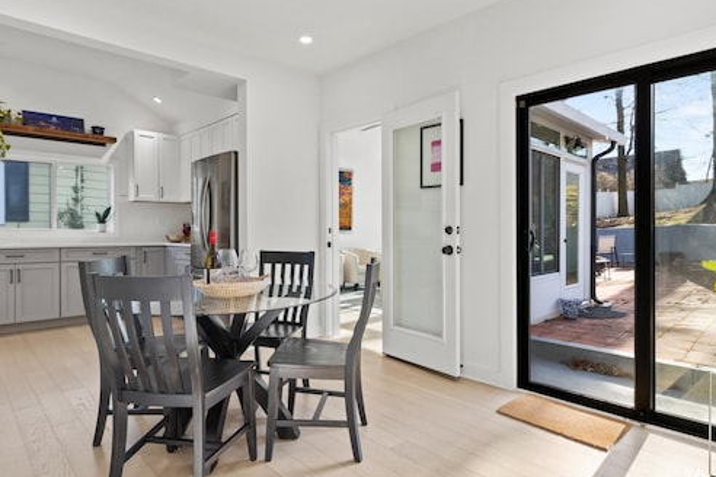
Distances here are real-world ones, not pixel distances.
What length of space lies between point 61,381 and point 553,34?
4152 millimetres

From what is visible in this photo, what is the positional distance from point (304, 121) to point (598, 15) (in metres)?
2.78

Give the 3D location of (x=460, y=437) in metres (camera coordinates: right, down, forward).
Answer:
(0.56, 1.07, 2.44)

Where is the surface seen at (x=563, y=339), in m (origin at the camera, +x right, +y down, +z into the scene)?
(1.70, 0.84, 3.71)

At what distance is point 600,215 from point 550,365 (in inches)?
46.2

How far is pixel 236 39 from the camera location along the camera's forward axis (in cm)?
390

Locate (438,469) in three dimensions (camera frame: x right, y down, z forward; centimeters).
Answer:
(38, 108, 211)

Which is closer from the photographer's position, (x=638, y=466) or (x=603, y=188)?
(x=638, y=466)

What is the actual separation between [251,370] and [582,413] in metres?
1.96

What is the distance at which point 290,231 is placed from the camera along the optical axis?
451cm

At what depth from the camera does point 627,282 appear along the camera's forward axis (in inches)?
108

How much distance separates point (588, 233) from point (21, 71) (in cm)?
618

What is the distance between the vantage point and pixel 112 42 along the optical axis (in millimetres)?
3505

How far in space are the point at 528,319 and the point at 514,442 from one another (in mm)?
970

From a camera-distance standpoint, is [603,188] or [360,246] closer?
[603,188]

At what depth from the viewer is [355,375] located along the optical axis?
2.38 metres

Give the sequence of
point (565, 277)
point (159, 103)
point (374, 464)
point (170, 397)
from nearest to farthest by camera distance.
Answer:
1. point (170, 397)
2. point (374, 464)
3. point (565, 277)
4. point (159, 103)

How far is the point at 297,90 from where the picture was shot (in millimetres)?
4578

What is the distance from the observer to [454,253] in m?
3.36

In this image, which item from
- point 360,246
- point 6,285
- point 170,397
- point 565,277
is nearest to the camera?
point 170,397

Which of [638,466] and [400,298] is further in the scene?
[400,298]

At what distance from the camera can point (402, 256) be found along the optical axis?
3923 millimetres

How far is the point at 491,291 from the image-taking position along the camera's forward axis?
3.24 m
